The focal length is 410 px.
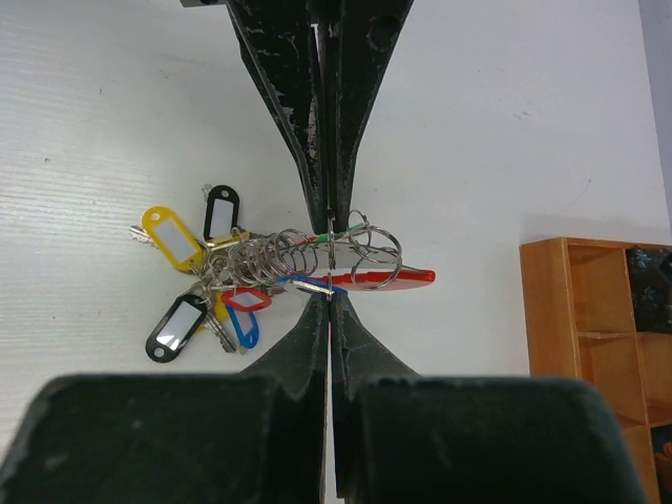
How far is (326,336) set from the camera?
0.331 feet

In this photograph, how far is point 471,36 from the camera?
422 mm

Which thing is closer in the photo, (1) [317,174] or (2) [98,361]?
(1) [317,174]

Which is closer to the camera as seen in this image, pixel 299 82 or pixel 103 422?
pixel 103 422

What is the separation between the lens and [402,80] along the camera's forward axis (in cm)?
37.6

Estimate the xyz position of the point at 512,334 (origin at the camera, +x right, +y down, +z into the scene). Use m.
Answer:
(0.166, 0.076, 0.382)

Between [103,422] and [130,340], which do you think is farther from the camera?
[130,340]

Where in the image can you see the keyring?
(370, 252)

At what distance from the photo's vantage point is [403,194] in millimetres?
356

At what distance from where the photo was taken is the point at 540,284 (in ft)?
1.238

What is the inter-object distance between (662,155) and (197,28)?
578mm

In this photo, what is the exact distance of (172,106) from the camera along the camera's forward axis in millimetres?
288

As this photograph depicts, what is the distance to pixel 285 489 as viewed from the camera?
0.152ft

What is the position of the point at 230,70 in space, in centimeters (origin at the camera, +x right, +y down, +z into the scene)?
(-8.0, -13.9, 30.9)

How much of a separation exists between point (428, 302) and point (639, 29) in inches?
20.78

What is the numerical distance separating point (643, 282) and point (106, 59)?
1.576 feet

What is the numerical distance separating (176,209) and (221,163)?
47mm

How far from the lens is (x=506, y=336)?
379 mm
